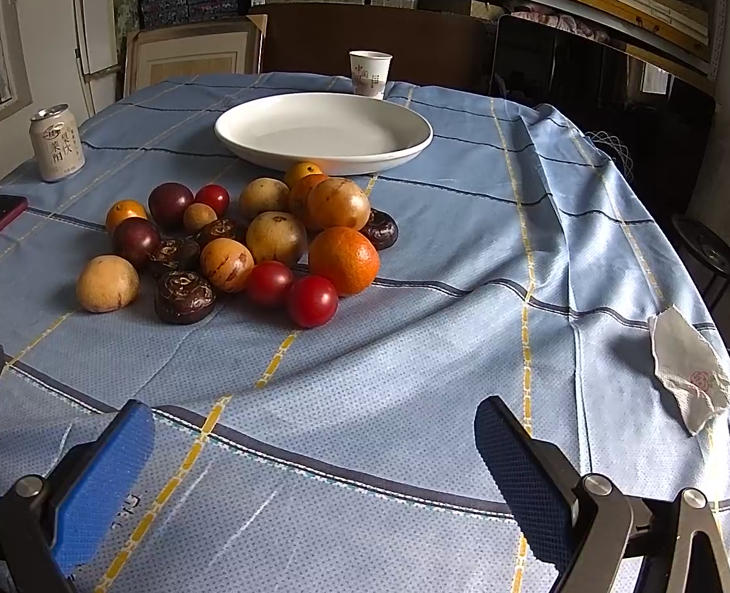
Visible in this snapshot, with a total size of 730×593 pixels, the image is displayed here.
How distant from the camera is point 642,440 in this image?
198 millimetres

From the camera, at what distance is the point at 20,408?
0.504 ft

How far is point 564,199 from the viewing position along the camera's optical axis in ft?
1.395

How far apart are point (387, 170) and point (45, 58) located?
1514 millimetres

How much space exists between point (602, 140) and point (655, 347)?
1320 mm

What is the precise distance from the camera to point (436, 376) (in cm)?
22.2

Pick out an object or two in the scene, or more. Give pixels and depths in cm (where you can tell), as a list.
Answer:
- empty white plate [322,133]: 48.7 cm
- crumpled tissue [694,370]

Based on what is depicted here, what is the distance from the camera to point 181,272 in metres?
0.244

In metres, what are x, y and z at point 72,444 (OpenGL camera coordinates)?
(-0.139, -0.074, -0.146)

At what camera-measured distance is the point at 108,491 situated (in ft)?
0.230

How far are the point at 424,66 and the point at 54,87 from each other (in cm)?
143.6

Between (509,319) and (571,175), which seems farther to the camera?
(571,175)

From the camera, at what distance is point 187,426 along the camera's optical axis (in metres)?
0.163

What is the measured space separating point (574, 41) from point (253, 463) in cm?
151.0

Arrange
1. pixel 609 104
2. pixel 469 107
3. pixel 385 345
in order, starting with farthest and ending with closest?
pixel 609 104
pixel 469 107
pixel 385 345

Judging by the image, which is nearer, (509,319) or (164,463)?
(164,463)

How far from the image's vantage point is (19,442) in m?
0.138

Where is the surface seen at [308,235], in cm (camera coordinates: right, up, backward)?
(-4.3, 4.7, -30.6)
